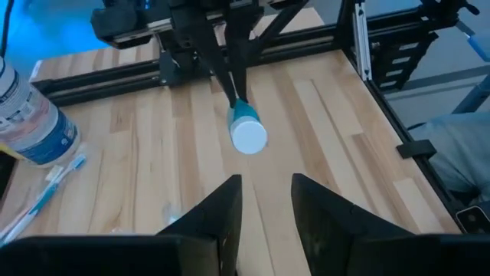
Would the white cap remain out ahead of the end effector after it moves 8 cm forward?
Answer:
no
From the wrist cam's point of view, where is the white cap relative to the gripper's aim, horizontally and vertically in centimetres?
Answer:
left 0.9 cm and up 0.2 cm
